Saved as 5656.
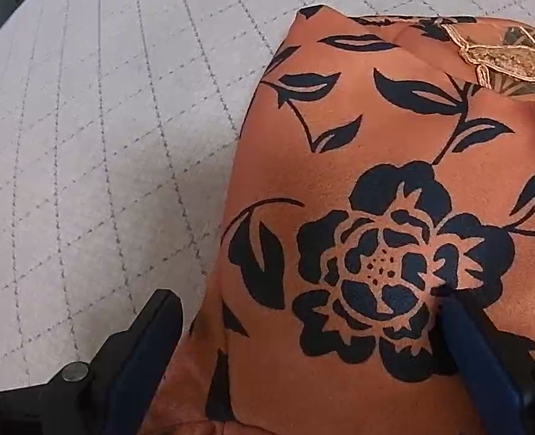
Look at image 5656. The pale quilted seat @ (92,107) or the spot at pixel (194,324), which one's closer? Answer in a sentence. Out of the spot at pixel (194,324) and the pale quilted seat @ (92,107), closest to the camera is the spot at pixel (194,324).
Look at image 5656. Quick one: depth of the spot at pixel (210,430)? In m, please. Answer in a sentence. Along the camera's viewing axis, the spot at pixel (210,430) is 0.109 m out.
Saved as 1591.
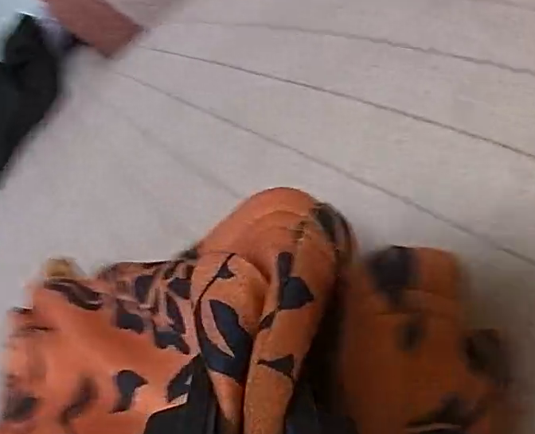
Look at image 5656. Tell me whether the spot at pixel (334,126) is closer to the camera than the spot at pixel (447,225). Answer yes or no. No.
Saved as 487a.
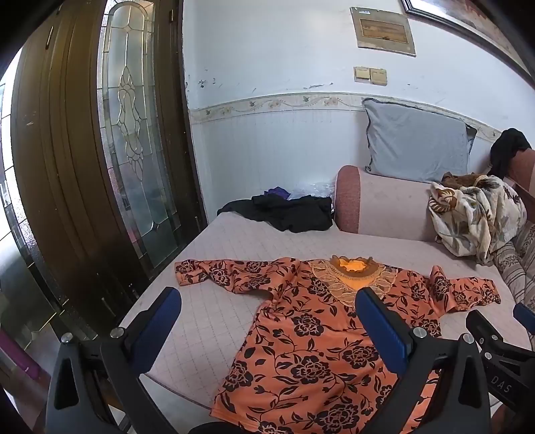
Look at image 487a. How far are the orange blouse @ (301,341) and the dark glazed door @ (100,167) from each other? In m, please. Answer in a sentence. The distance of the orange blouse @ (301,341) from the dark glazed door @ (100,167) is about 0.881 m.
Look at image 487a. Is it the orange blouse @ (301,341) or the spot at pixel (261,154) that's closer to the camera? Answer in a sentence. Weighing the orange blouse @ (301,341) against the spot at pixel (261,154) for camera distance, the nearer is the orange blouse @ (301,341).
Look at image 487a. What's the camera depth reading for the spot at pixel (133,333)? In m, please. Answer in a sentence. The distance from the camera to the spot at pixel (133,333) is 0.064 m.
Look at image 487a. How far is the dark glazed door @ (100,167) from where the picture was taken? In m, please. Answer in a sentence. The camera depth at the dark glazed door @ (100,167) is 0.567 m.
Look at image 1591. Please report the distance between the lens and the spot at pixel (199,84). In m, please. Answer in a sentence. Looking through the camera, the spot at pixel (199,84) is about 0.313 m away.
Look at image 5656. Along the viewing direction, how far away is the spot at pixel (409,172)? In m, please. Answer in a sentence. The spot at pixel (409,172) sits 0.126 m from the camera.
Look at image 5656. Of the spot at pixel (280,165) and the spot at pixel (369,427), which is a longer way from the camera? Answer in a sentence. Depth comparison of the spot at pixel (280,165) and the spot at pixel (369,427): the farther is the spot at pixel (280,165).
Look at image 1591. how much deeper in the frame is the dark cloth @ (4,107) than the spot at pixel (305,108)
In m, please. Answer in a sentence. Along the optical axis, the dark cloth @ (4,107) is offset behind the spot at pixel (305,108) by 0.261 m.
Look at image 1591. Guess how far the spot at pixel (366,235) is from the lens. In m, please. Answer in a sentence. The distance between the lens and the spot at pixel (366,235) is 0.173 m.
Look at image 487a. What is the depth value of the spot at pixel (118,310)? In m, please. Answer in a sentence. Measured from the camera, the spot at pixel (118,310) is 0.691 m away.
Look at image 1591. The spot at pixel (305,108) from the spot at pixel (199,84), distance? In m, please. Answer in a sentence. Going straight from the spot at pixel (305,108) to the spot at pixel (199,84) covers 0.113 m.
